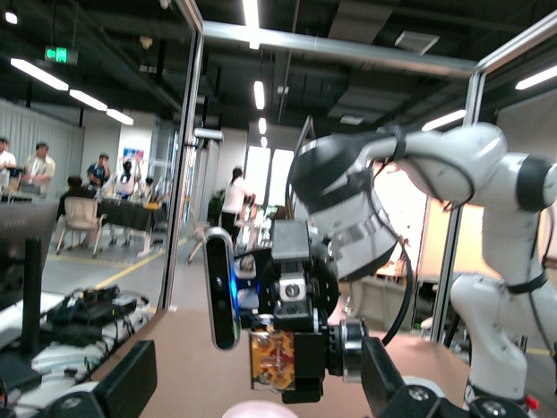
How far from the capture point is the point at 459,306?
2.812 feet

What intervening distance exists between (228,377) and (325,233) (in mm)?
740

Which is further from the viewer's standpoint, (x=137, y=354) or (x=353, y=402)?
(x=353, y=402)

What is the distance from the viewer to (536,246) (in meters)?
0.70

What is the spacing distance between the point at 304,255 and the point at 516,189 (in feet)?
1.68

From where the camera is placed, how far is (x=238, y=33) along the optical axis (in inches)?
55.56

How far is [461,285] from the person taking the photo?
0.86 meters

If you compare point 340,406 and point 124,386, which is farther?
point 340,406

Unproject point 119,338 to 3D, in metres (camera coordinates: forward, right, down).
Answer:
(1.123, -0.518, 0.423)

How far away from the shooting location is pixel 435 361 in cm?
127.1

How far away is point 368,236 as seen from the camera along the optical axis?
16.55 inches

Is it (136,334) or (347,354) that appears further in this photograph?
(136,334)

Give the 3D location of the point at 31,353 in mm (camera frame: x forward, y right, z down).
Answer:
(945, -675, 395)

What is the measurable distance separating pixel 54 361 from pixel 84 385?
0.472ft

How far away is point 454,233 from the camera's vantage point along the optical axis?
1470mm

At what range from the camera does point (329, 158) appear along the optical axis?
44.0 centimetres

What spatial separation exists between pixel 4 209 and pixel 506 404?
1098 millimetres

